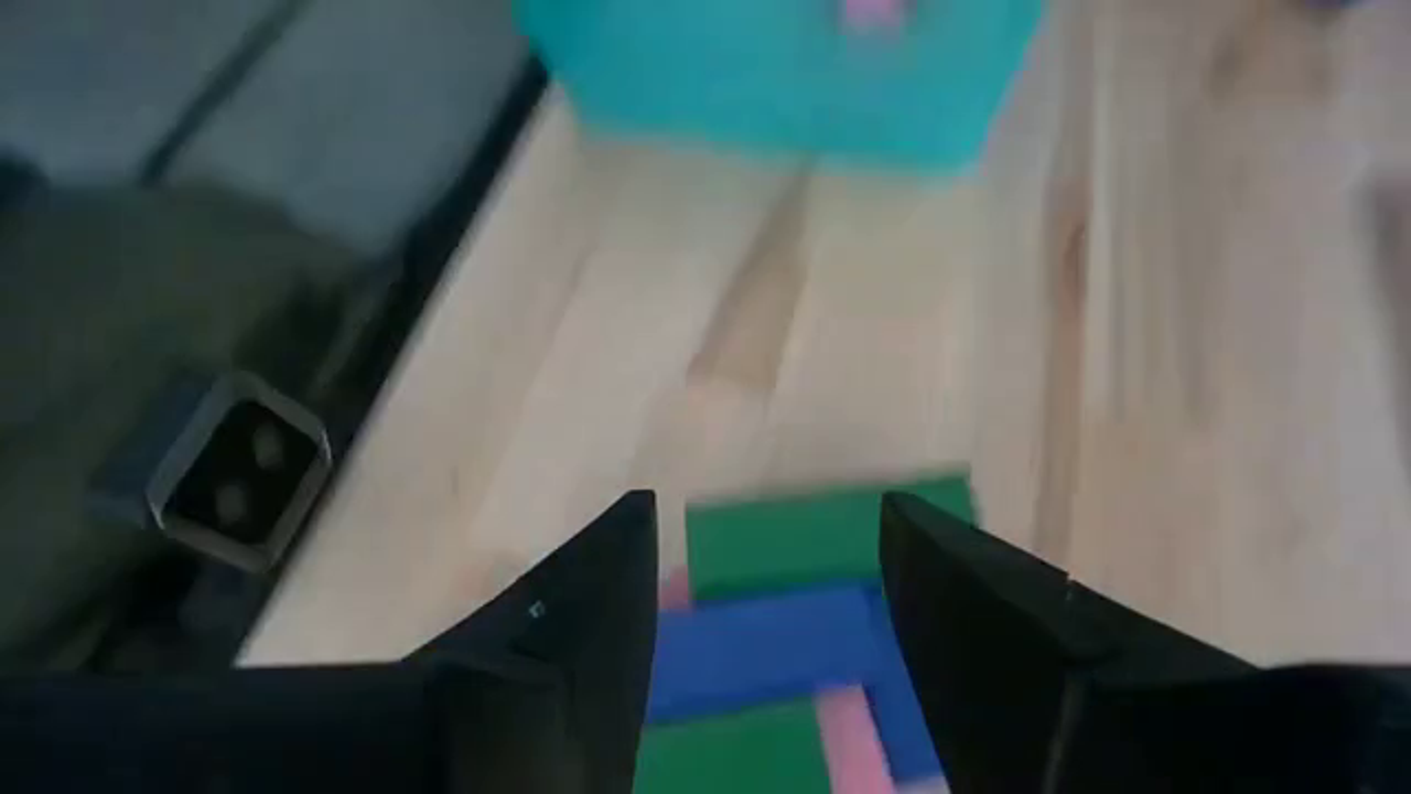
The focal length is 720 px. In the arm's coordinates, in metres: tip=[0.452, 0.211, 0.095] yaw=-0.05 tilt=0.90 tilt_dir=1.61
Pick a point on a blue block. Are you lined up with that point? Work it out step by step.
Blue block: pixel (752, 651)
Going straight down, the gripper lands at: (803, 627)
Error right in the picture: about -0.013 m
Error up in the picture: about -0.005 m
Picture right, in the arm's axes = (cos(yaw), sin(yaw)) = (cos(-0.05), sin(-0.05)) = (0.999, -0.050)
Picture up, in the arm's axes = (-sin(yaw), cos(yaw)) = (0.050, 0.999)
Move = error right * picture right + error up * picture up = -0.013 * (0.999, -0.050) + (-0.005) * (0.050, 0.999) = (-0.013, -0.004) m
New position = tip + move = (0.452, 0.211) + (-0.013, -0.004) = (0.439, 0.207) m
Distance to move = sqrt((-0.013)^2 + (-0.004)^2) = 0.014 m
Lined up (within 0.02 m)? 0.014 < 0.02, so yes
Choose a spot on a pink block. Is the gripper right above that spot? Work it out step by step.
Pink block: pixel (854, 750)
Going straight down, the gripper lands at: (803, 627)
Error right in the picture: about 0.009 m
Error up in the picture: about -0.026 m
Picture right, in the arm's axes = (cos(yaw), sin(yaw)) = (cos(-0.05), sin(-0.05)) = (0.999, -0.050)
Picture up, in the arm's axes = (-sin(yaw), cos(yaw)) = (0.050, 0.999)
Move = error right * picture right + error up * picture up = 0.009 * (0.999, -0.050) + (-0.026) * (0.050, 0.999) = (0.008, -0.026) m
New position = tip + move = (0.452, 0.211) + (0.008, -0.026) = (0.460, 0.185) m
Distance to move = sqrt(0.008^2 + (-0.026)^2) = 0.027 m
Lined up (within 0.02 m)? 0.027 >= 0.02, so no
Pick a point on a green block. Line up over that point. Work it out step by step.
Green block: pixel (785, 541)
Going straight down, the gripper lands at: (803, 627)
Error right in the picture: about -0.003 m
Error up in the picture: about 0.022 m
Picture right, in the arm's axes = (cos(yaw), sin(yaw)) = (cos(-0.05), sin(-0.05)) = (0.999, -0.050)
Picture up, in the arm's axes = (-sin(yaw), cos(yaw)) = (0.050, 0.999)
Move = error right * picture right + error up * picture up = -0.003 * (0.999, -0.050) + 0.022 * (0.050, 0.999) = (-0.002, 0.022) m
New position = tip + move = (0.452, 0.211) + (-0.002, 0.022) = (0.450, 0.233) m
Distance to move = sqrt((-0.002)^2 + 0.022^2) = 0.022 m
Lined up to begin with (within 0.02 m)? 0.022 >= 0.02, so no
